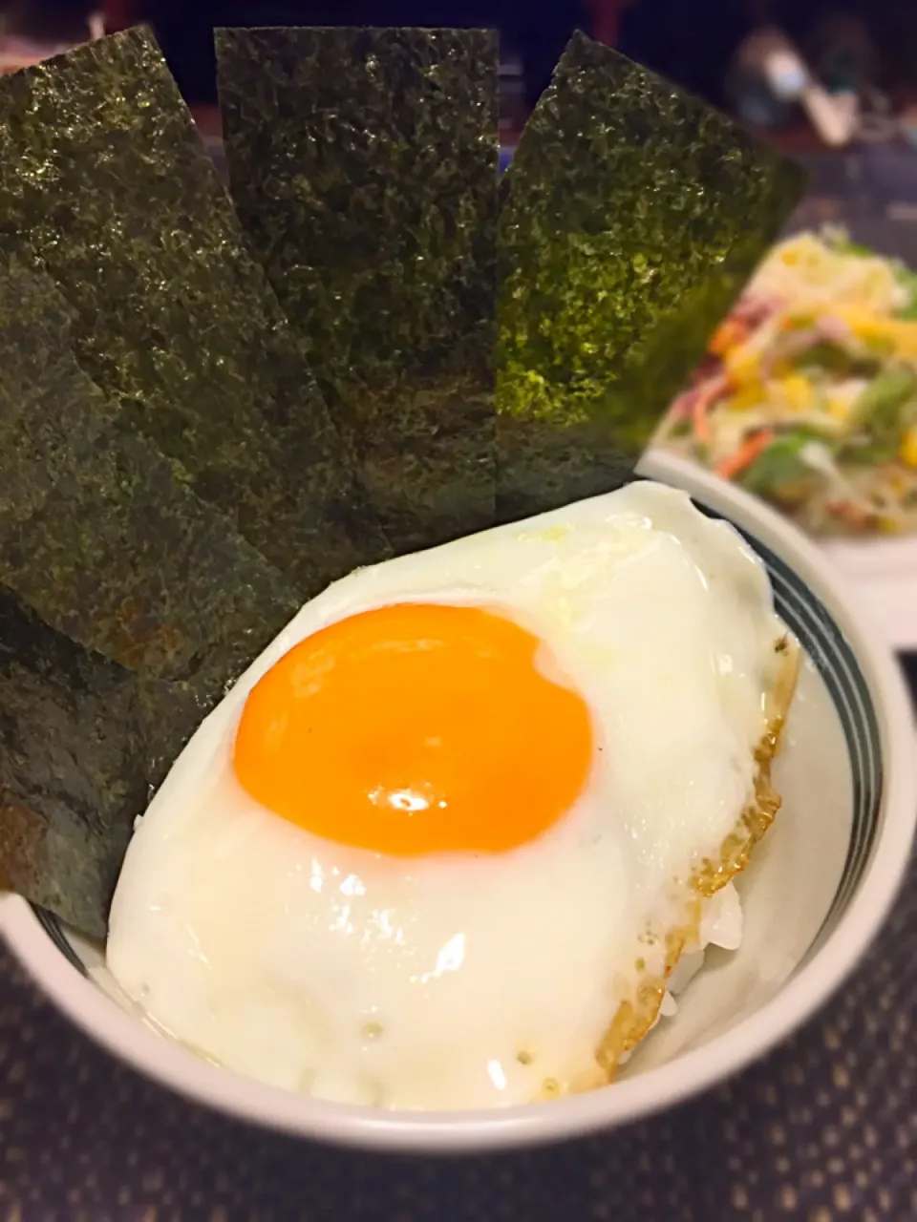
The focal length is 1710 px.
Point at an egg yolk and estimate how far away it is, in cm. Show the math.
Position in the image: (417, 733)
Endpoints: (239, 728), (590, 738)
Apparent span = sqrt((590 - 239)^2 + (738 - 728)^2) = 351 px
Real span: about 4.8 cm
Depth = focal length * real span / apparent span = 1710 * 4.8 / 351 = 23.4 cm
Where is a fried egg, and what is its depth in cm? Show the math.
Position in the image: (463, 811)
Endpoints: (180, 1040), (762, 571)
Apparent span = sqrt((762 - 180)^2 + (1040 - 571)^2) = 747 px
Real span: about 10.1 cm
Depth = focal length * real span / apparent span = 1710 * 10.1 / 747 = 23.1 cm
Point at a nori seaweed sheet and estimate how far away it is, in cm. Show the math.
Position in the image: (382, 244)
Endpoints: (330, 29), (448, 537)
Apparent span = sqrt((448 - 330)^2 + (537 - 29)^2) = 522 px
Real span: about 7.6 cm
Depth = focal length * real span / apparent span = 1710 * 7.6 / 522 = 24.9 cm
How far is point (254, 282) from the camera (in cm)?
24.5
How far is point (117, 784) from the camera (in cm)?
23.1
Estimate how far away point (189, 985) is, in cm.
21.8
